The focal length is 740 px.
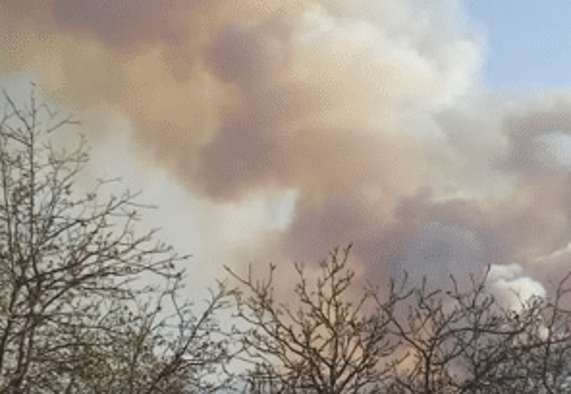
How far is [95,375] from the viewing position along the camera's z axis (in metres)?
10.4

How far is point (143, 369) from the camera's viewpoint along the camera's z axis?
39.4 feet

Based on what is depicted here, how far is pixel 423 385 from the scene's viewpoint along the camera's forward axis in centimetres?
771

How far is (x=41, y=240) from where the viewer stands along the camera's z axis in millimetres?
10702

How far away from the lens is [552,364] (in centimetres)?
960

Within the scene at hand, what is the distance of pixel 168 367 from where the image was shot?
1023 centimetres

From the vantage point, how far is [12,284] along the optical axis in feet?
34.8

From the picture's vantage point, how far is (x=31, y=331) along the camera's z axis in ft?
34.3

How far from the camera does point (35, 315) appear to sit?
10.2 meters
